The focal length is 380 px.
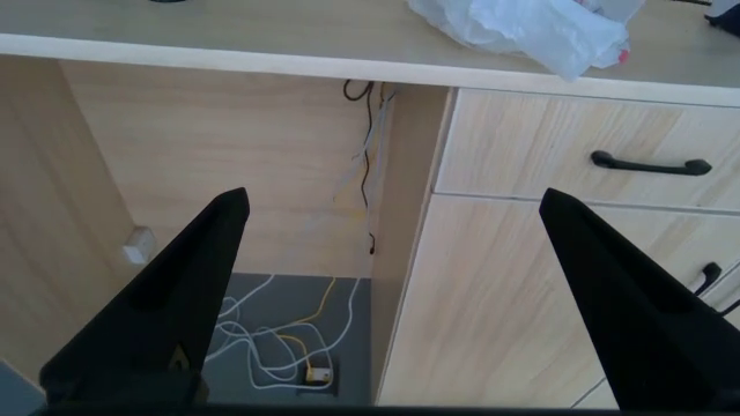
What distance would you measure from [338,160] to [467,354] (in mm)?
563

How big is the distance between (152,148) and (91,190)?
17.7 cm

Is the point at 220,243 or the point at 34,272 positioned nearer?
the point at 220,243

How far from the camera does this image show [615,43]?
0.988ft

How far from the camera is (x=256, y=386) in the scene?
3.493 ft

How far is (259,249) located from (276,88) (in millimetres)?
553

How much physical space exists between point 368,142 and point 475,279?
50.1 cm

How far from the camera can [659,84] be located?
1.182 ft

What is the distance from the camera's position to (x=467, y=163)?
43.1 centimetres

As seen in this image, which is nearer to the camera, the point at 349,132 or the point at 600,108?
the point at 600,108

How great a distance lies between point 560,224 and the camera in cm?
11.1

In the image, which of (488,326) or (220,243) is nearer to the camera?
(220,243)

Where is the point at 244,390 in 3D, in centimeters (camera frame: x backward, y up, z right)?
(-105.6, -48.7, -35.3)

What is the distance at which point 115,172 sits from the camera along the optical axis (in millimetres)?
1016

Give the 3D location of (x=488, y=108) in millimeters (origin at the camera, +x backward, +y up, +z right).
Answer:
(-385, 111, 121)

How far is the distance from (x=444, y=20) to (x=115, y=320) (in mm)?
382

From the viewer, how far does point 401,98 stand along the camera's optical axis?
0.751 m

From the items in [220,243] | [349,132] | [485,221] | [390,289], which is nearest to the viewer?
[220,243]

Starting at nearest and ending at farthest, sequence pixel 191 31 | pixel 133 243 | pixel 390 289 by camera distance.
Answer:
pixel 191 31, pixel 390 289, pixel 133 243

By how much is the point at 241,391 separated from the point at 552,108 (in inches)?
41.43

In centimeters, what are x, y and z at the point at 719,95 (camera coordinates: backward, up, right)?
(-36.4, 11.8, 33.7)

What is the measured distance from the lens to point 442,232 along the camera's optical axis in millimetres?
505

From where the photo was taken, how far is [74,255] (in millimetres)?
907
